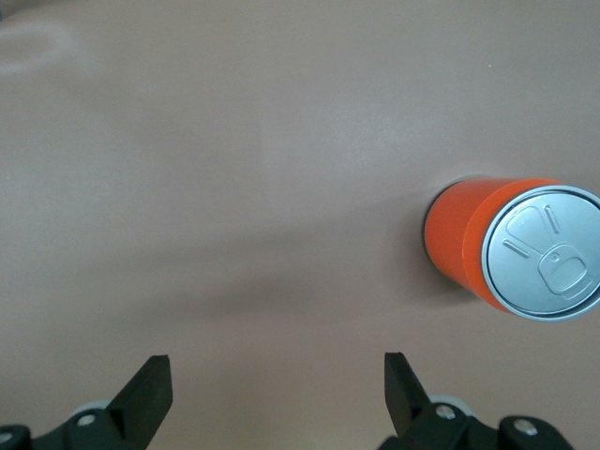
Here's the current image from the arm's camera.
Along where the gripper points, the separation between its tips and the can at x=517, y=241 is 0.258 m.
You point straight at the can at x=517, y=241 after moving 0.266 m right and 0.012 m up.
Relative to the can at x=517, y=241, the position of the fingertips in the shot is lower.
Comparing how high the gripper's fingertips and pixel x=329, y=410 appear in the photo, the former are higher.
